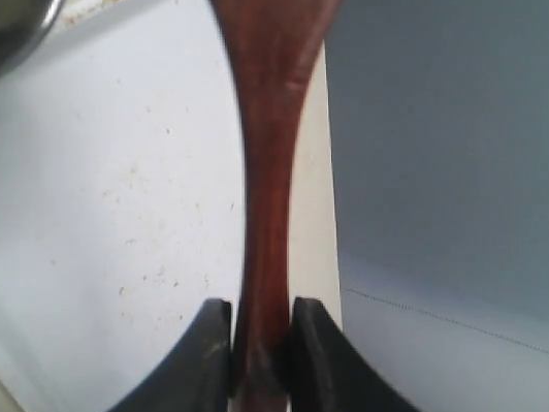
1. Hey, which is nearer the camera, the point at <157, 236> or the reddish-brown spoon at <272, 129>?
the reddish-brown spoon at <272, 129>
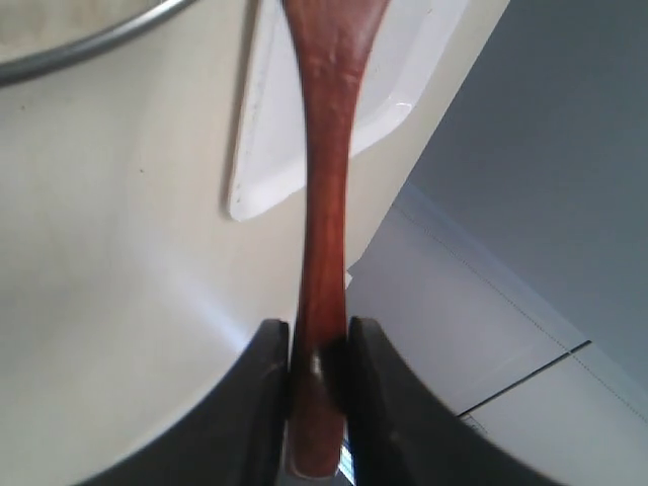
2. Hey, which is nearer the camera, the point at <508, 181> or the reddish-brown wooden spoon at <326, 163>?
the reddish-brown wooden spoon at <326, 163>
